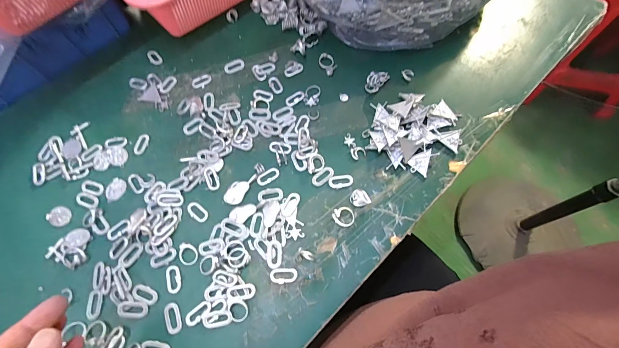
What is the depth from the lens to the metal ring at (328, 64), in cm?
40.5
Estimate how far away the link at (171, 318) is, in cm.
29.3
